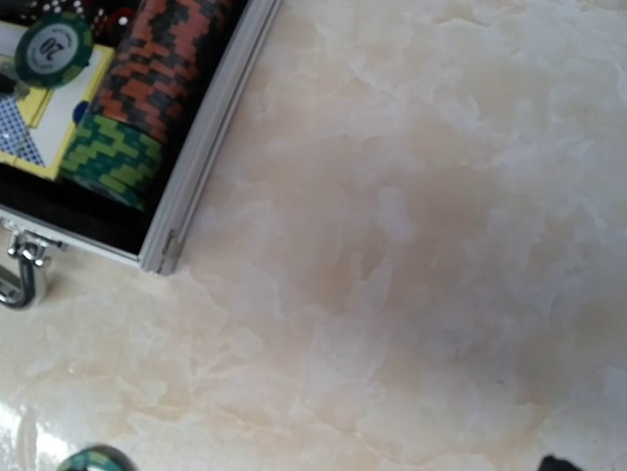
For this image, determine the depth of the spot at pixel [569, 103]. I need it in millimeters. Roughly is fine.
220

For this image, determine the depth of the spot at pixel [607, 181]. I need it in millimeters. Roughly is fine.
213

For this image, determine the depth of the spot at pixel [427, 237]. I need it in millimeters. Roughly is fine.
212

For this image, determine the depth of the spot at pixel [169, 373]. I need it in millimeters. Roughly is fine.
207

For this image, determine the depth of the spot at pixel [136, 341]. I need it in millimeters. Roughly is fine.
210

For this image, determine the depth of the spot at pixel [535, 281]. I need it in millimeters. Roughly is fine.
207

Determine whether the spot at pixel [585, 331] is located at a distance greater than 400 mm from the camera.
no

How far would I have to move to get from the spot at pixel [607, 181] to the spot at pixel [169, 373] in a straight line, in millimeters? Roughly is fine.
217

